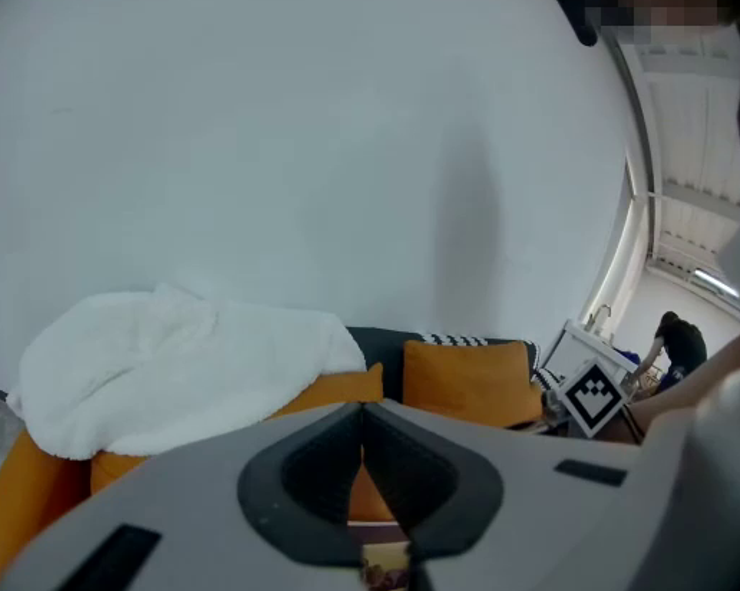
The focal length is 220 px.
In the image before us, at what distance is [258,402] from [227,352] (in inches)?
3.40

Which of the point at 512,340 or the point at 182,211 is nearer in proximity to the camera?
the point at 182,211

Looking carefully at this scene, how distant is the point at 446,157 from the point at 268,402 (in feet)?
1.919

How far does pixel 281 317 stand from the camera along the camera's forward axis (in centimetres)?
36.6

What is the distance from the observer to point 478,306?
667 mm

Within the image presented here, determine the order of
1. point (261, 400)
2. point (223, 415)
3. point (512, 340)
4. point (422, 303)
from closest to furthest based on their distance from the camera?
point (223, 415), point (261, 400), point (422, 303), point (512, 340)

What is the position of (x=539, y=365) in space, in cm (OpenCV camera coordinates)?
(98.2, 39.2, 104.8)

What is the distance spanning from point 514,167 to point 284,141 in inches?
24.04

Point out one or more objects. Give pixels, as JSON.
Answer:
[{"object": "book", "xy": [383, 571]}]

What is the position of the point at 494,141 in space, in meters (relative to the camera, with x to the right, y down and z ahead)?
(0.332, -0.406, 0.465)

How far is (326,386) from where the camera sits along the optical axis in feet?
1.097

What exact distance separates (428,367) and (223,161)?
0.565m

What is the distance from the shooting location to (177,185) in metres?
0.270

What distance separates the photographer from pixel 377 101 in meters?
0.342

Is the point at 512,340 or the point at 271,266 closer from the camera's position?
the point at 271,266

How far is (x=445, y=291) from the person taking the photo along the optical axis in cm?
58.7

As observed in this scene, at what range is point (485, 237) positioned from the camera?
0.572 meters

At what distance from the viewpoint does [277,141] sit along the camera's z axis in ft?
1.022
